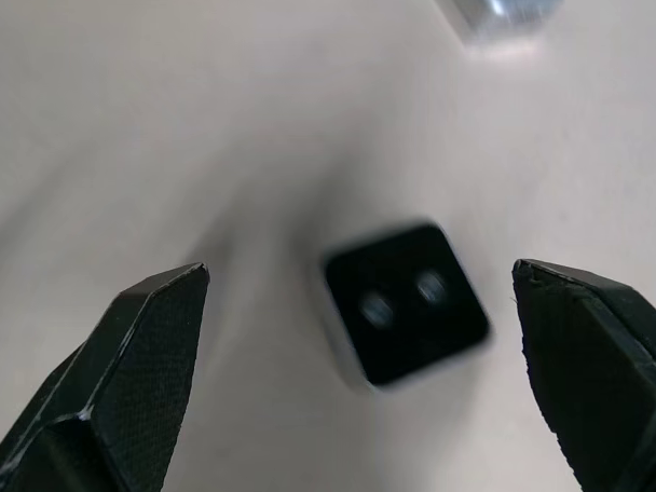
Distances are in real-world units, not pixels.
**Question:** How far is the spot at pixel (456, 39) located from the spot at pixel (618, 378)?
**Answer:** About 17.6 cm.

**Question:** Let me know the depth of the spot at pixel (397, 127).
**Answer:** Roughly 17.2 cm.

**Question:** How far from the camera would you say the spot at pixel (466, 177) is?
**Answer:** Somewhere near 16.9 cm.

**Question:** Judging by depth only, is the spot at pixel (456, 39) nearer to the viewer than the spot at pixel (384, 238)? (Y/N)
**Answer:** N

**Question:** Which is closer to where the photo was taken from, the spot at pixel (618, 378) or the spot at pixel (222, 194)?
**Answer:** the spot at pixel (618, 378)

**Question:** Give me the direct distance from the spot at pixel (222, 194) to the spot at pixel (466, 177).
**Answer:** It comes to 9.4 cm.

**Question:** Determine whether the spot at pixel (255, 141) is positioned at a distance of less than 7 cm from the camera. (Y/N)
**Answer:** N

